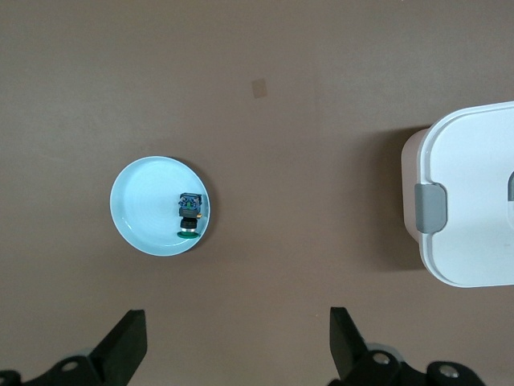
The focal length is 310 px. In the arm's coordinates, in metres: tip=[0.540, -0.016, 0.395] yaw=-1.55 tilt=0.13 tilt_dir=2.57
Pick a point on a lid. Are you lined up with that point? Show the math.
Lid: pixel (464, 209)
Going straight down, the gripper lands at: (270, 187)
Offset right in the image ≈ 0.253 m
Offset up in the image ≈ -0.004 m
Image right, in the arm's axes = (cos(yaw), sin(yaw)) = (cos(-1.55), sin(-1.55)) = (0.021, -1.000)
Image up, in the arm's axes = (-sin(yaw), cos(yaw)) = (1.000, 0.021)
Move = offset right × image right + offset up × image up = 0.253 × (0.021, -1.000) + (-0.004) × (1.000, 0.021) = (0.001, -0.253) m
Goal = tip + move = (0.540, -0.016) + (0.001, -0.253) = (0.541, -0.269) m
Distance to move = √(0.001² + (-0.253)²) = 0.253 m
Lined up (within 0.02 m)? 0.253 ≥ 0.02, so no
